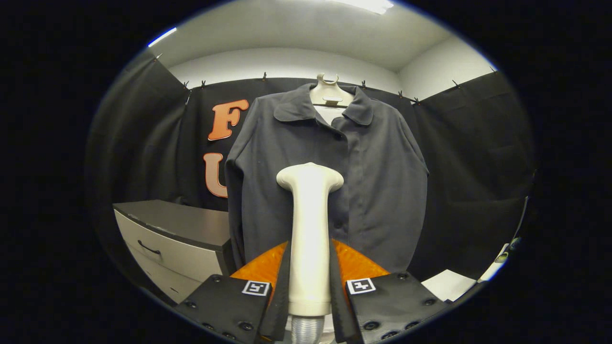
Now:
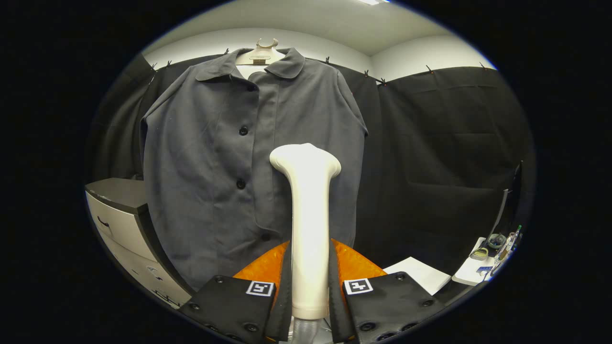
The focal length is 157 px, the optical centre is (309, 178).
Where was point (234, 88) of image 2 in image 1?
[321, 135]
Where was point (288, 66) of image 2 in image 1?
[362, 111]
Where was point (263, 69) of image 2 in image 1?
[340, 113]
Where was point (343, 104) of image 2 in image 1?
[409, 149]
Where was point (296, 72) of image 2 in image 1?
[369, 118]
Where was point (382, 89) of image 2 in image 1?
[417, 109]
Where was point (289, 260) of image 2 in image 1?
on the gripper
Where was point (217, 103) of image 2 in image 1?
[306, 150]
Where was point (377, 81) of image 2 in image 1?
[412, 101]
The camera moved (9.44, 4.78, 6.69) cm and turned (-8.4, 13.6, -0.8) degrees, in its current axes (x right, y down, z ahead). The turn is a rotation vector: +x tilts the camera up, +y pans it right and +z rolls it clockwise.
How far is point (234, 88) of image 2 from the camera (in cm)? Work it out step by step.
Same point in image 1: (321, 135)
Lens distortion: too large to triangulate
Depth ≈ 22.0 cm
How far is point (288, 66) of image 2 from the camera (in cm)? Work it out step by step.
Same point in image 1: (362, 111)
Lens distortion: too large to triangulate
Depth ≈ 24.8 cm
